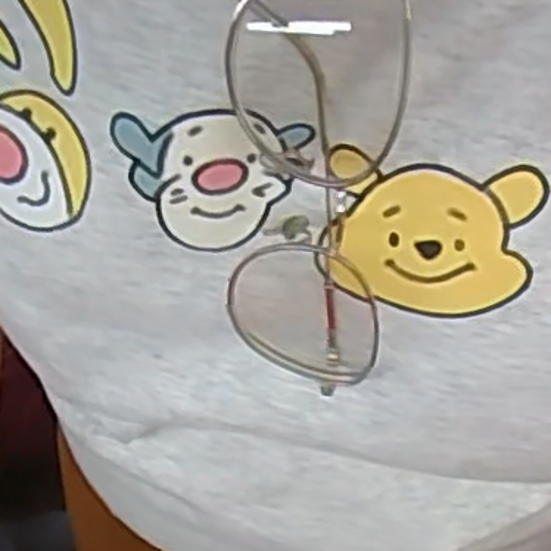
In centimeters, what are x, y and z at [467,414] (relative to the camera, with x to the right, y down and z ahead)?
(5.8, 4.2, 26.2)

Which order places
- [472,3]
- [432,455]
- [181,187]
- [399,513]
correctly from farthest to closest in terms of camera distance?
1. [399,513]
2. [432,455]
3. [181,187]
4. [472,3]

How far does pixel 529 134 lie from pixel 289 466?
17.2 cm

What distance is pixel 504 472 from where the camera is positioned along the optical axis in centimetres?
27.8

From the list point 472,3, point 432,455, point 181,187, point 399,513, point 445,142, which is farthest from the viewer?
point 399,513

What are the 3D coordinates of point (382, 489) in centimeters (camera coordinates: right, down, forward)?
(4.0, 8.0, 32.8)

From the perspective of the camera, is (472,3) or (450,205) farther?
(450,205)

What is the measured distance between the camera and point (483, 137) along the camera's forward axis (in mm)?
219

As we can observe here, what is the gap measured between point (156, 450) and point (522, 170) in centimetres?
19.9

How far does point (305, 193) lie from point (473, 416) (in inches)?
3.27

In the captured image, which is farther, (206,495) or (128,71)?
(206,495)

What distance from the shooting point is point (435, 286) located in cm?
24.3

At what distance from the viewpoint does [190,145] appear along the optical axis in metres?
0.240

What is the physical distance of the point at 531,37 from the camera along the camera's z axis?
0.205m

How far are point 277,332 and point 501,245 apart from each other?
0.078 m

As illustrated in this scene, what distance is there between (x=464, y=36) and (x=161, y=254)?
0.110 metres

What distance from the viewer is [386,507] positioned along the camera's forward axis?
0.332m

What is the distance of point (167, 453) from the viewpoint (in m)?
0.355

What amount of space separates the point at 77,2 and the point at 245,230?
0.076 meters

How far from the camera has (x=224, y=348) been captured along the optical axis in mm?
290

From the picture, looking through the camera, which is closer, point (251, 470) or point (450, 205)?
point (450, 205)

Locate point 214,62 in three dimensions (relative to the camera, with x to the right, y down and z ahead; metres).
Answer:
(-0.015, -0.054, 0.229)

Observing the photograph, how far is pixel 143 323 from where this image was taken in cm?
28.7
